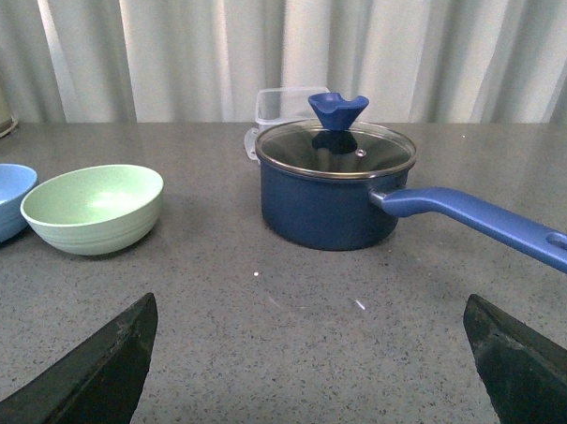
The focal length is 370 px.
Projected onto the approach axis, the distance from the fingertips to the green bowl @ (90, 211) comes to 30.0 cm.
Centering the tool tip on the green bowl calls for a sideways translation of 22.0 cm to the left.
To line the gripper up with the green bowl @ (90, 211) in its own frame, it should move 22.0 cm to the left and 13.7 cm down.
